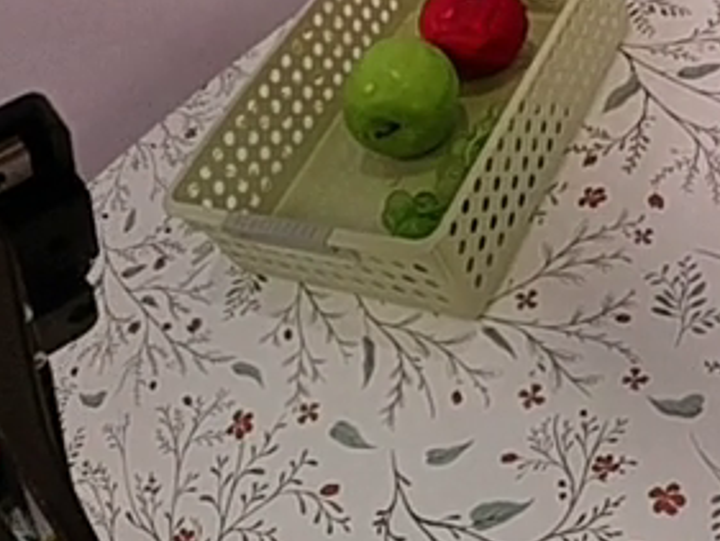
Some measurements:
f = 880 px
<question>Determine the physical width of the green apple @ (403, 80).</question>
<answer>I'd say 0.071 m.</answer>
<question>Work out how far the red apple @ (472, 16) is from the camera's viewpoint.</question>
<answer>About 0.537 m.</answer>
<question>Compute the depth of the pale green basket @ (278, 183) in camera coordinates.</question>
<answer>I'd say 0.592 m.</answer>
